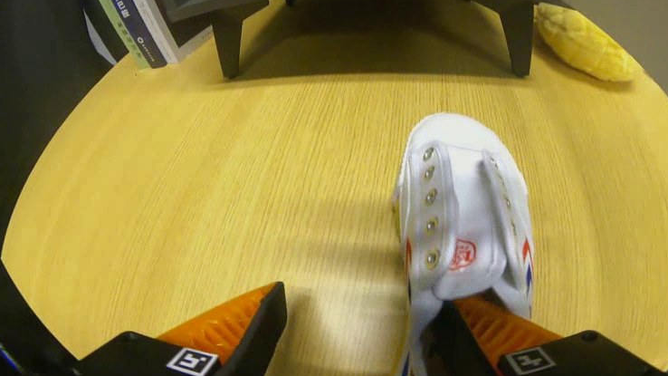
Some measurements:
The z-distance from the camera to pixel (261, 146) is 9.7 in.
For pixel (396, 115) versus pixel (199, 21), closer to the camera is pixel (396, 115).
Along the camera's viewing axis, pixel (367, 368) is 5.7 in out.
Of pixel (387, 120) and pixel (339, 262), the more remote from the camera is pixel (387, 120).
From the viewpoint of this photo, pixel (338, 293) is 6.8 in away.
The distance from pixel (199, 21) to pixel (387, 120) is 14.9 in.
